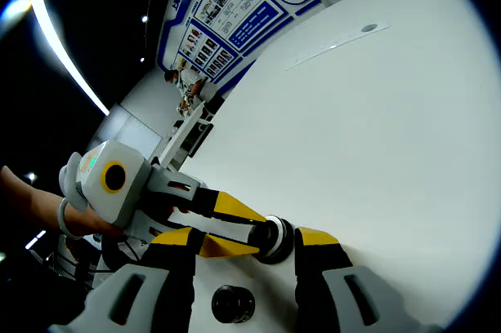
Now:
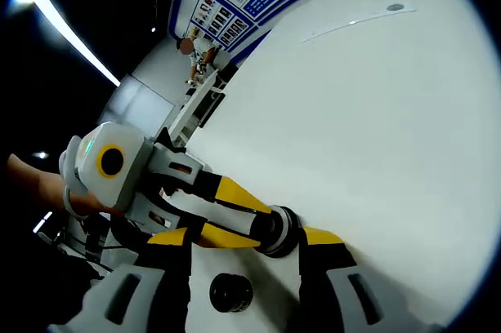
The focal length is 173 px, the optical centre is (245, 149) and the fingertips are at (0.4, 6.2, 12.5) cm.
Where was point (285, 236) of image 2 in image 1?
[281, 241]
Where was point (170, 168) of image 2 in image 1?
[169, 187]
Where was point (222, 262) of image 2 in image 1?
[222, 277]
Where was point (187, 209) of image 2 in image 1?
[187, 224]
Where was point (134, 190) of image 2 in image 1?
[134, 208]
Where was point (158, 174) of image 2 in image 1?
[158, 192]
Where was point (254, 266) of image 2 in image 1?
[254, 277]
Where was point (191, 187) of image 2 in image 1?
[190, 202]
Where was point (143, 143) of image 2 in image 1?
[143, 162]
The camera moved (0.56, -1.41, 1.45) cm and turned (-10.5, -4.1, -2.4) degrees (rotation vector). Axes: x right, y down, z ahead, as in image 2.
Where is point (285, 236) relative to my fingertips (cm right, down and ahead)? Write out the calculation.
Same point in image 1: (281, 241)
Lens distortion: large, but it mostly cancels out here
With the camera's turn undone = (281, 241) rotated by (10.5, 4.1, 2.4) degrees = (288, 206)
Shift in y = 206 − 236 = -30 px
Pixels from centre = 206 − 149 = 57 px
Depth = (focal length × move down − pixels from centre × move ahead) ÷ shift = (173 × (-1.41) − 57 × 1.45) ÷ (-30) = (-243.93 − 82.65) ÷ (-30) = -326.58 ÷ (-30) = 10.9 cm
Right of the camera ≈ 2.8 cm
Down from the camera ≈ 6.2 cm
Offset = (right, down, depth) − fingertips = (2.8, 6.2, 10.9) − (0.4, 6.2, 12.5) = (2.4, 0.0, -1.6) cm
Is that point where the fingertips would close? maybe
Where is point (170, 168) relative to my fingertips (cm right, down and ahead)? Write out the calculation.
Same point in image 1: (169, 187)
Lens distortion: too large to triangulate
Depth ≈ 14.7 cm
Right of the camera ≈ -6.8 cm
Down from the camera ≈ 1.7 cm
Offset = (right, down, depth) − fingertips = (-6.8, 1.7, 14.7) − (0.4, 6.2, 12.5) = (-7.2, -4.5, 2.2) cm
Is that point where the fingertips would close? no
